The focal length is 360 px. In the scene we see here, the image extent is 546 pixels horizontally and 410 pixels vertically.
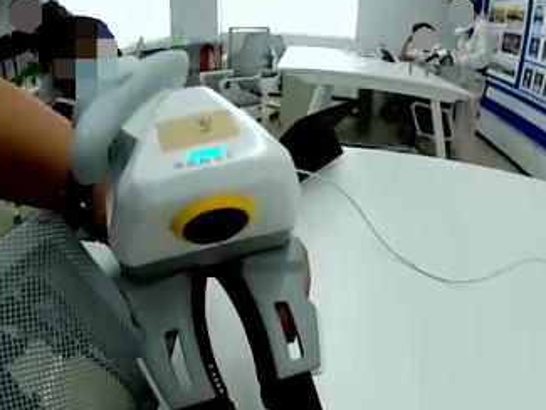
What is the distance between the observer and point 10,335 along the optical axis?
0.175m

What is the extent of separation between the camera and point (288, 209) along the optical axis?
0.133 metres

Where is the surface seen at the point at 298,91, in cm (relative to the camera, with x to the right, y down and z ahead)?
(15.8, -76.5, 228.4)

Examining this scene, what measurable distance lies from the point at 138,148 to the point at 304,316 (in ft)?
0.329

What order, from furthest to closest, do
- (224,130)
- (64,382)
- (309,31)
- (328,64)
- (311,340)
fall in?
1. (309,31)
2. (328,64)
3. (64,382)
4. (311,340)
5. (224,130)

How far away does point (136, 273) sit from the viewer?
0.461 ft

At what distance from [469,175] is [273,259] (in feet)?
2.076

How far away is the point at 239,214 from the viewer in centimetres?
11.7

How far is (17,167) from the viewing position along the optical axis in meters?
0.203

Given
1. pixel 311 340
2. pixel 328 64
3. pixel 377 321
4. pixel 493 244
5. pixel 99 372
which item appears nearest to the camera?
pixel 311 340

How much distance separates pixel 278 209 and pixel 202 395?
82 mm

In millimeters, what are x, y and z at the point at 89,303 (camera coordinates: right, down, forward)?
(-139, 67, 234)

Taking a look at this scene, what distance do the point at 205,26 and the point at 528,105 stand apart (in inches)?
147.30

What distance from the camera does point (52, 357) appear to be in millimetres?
199

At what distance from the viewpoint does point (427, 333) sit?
294 millimetres

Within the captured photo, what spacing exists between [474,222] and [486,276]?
0.135 metres

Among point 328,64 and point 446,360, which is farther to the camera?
point 328,64

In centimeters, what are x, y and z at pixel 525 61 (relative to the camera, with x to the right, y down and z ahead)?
(243.4, -163.4, 271.1)

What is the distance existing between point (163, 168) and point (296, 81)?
2315mm

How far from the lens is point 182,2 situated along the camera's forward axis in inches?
155.21

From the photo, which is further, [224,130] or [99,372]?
[99,372]

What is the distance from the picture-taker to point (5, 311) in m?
0.176

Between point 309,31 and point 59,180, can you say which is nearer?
point 59,180
